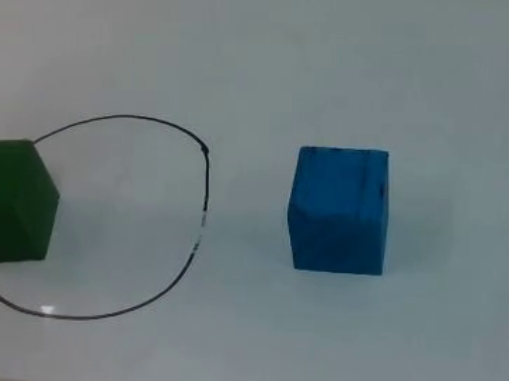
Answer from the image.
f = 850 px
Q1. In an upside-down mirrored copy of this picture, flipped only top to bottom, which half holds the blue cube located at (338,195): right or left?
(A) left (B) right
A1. (B)

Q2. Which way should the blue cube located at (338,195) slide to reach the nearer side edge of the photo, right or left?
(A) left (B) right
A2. (B)

